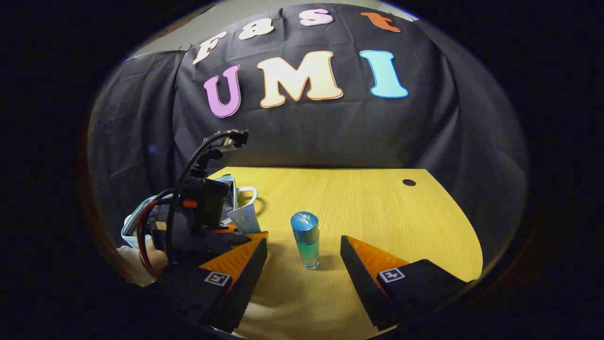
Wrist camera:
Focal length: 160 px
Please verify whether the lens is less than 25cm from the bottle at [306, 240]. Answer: Yes.
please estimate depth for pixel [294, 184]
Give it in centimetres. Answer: 60.8
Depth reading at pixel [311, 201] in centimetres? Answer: 48.5
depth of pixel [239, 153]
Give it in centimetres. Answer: 81.3
